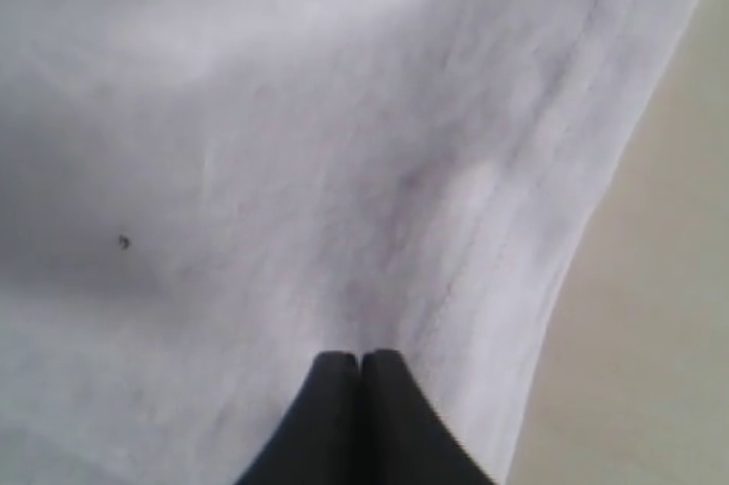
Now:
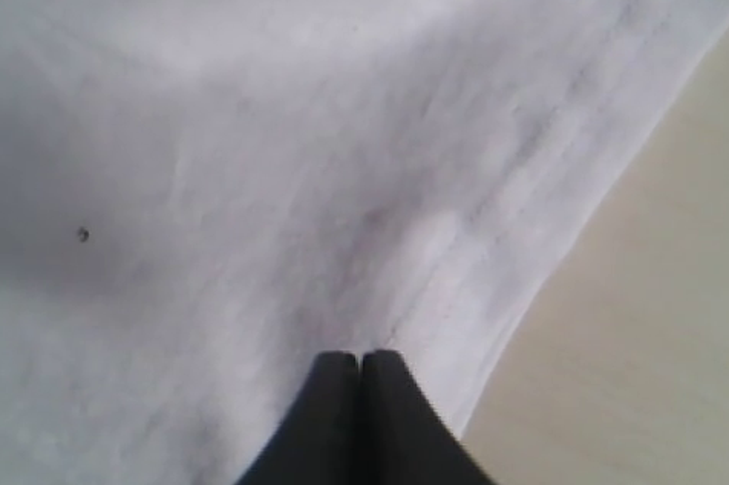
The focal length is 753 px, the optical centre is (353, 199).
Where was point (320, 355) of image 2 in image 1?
on the gripper
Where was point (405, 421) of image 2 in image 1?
on the gripper
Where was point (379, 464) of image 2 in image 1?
on the gripper
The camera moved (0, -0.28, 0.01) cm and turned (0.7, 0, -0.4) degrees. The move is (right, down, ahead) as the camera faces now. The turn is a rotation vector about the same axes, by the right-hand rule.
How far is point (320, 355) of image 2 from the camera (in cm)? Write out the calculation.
Match in image 1: it moves with the camera, so can't triangulate
Depth ≈ 11.2 cm
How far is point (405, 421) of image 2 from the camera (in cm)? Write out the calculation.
Match in image 1: it moves with the camera, so can't triangulate
Depth ≈ 9.2 cm
